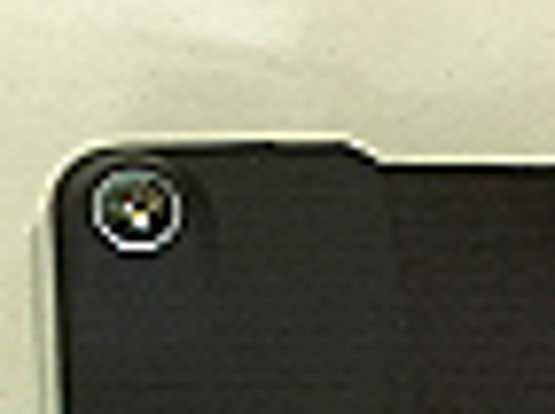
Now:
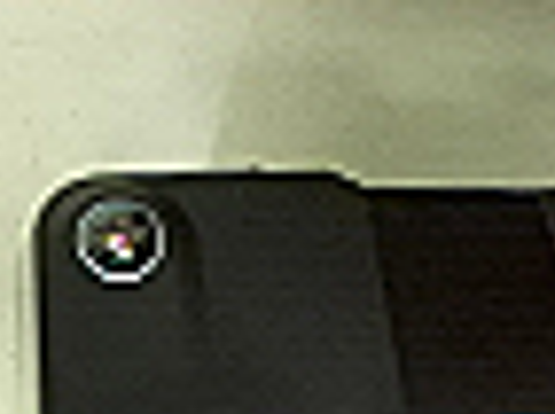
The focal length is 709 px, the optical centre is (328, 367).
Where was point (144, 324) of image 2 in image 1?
[160, 294]
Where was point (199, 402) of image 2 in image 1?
[214, 372]
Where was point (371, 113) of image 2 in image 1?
[384, 88]
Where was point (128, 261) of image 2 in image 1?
[144, 230]
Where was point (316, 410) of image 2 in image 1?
[330, 381]
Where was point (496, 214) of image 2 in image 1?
[510, 189]
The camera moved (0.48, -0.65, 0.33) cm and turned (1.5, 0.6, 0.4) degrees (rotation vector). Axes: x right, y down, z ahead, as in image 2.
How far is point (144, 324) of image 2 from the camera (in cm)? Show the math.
Match in image 1: (160, 294)
Lens distortion: small
With the camera's turn undone = (160, 294) rotated by (-1.5, -0.6, -0.4) degrees = (152, 314)
Disparity in y = 314 - 324 = -10 px
Pixels from centre = 314 - 367 = -53 px
Depth = (focal length * move down - pixels from centre * move ahead) / disparity = (709 * (-0.65) - (-53) * 0.33) / (-10) = (-460.85 - (-17.49)) / (-10) = -443.36 / (-10) = 44.3 cm
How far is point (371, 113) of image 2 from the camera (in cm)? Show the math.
Match in image 1: (384, 88)
Lens distortion: small
With the camera's turn undone = (384, 88) rotated by (-1.5, -0.6, -0.4) degrees = (374, 109)
Disparity in y = 109 - 113 = -4 px, too small to triangulate
Depth ~ 85.6 cm
